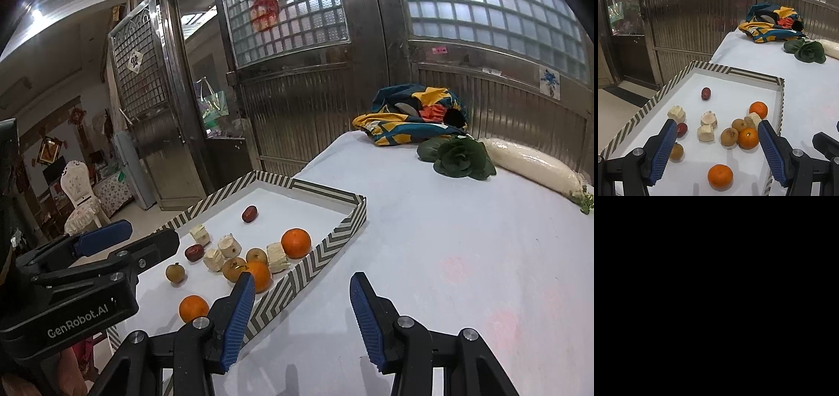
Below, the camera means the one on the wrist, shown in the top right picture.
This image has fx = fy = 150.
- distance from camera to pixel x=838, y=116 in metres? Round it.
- I'd say 0.26 metres.
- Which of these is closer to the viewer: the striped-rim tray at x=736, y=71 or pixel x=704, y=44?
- The striped-rim tray at x=736, y=71.
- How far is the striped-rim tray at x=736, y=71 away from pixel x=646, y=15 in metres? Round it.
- 0.97 metres
